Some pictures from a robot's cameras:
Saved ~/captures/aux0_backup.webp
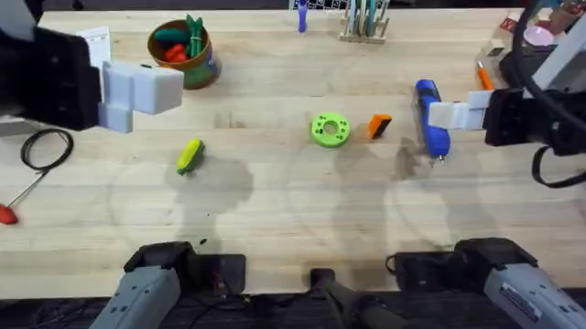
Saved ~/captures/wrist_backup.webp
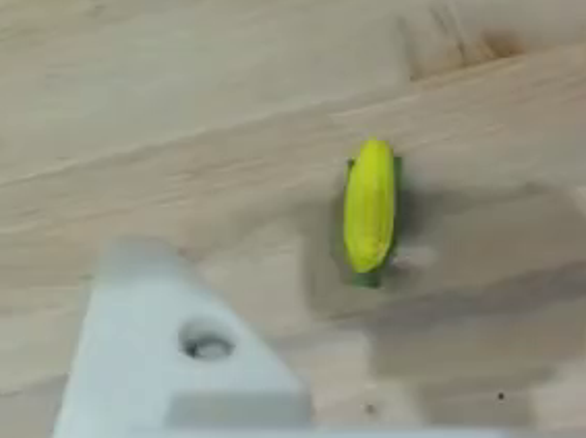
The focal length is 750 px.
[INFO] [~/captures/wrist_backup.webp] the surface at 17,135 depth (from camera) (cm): 55.1
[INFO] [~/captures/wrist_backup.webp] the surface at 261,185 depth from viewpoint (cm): 51.8
